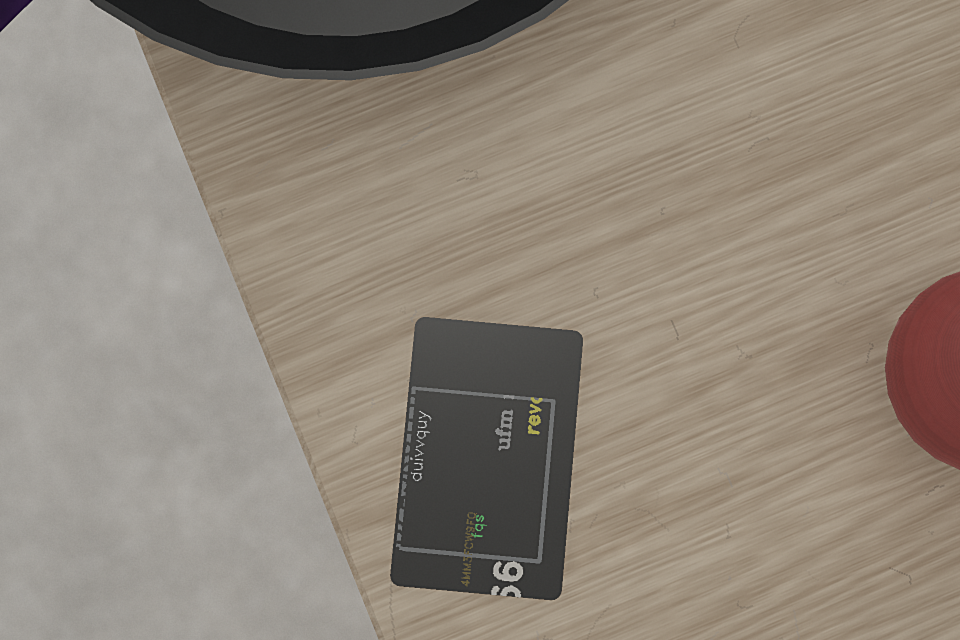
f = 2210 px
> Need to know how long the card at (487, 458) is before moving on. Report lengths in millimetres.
85 millimeters
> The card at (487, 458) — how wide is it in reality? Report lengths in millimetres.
54 millimeters
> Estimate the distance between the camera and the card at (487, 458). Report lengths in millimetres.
698 millimeters
